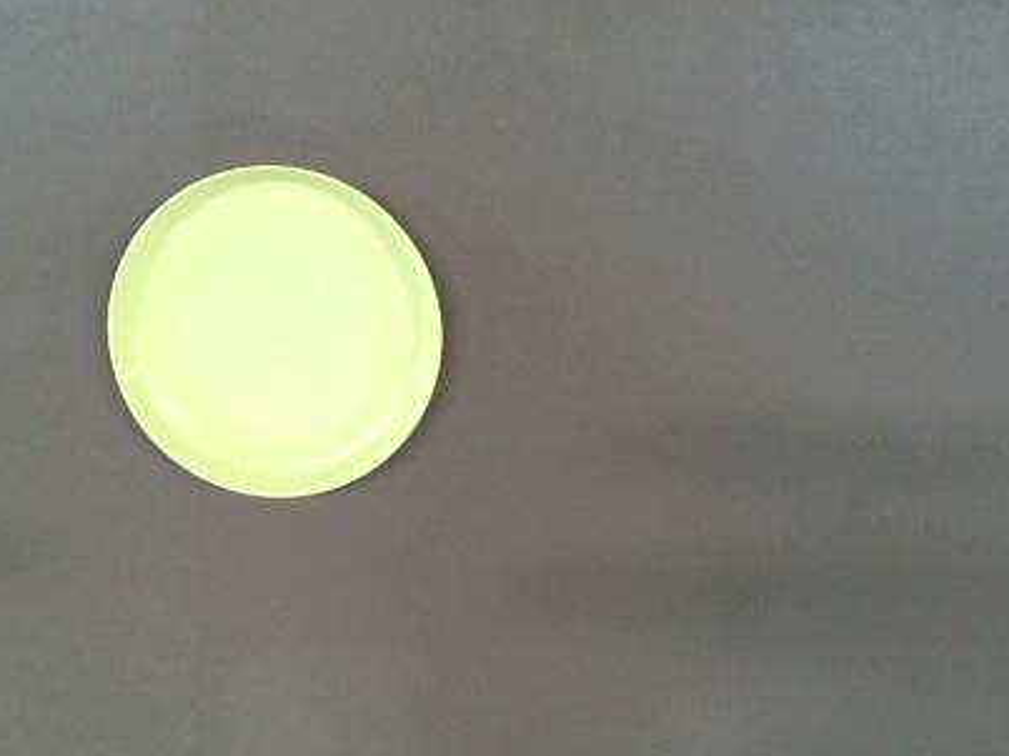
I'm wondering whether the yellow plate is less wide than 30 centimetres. Yes
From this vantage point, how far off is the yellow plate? I'd estimate 54.7 centimetres.
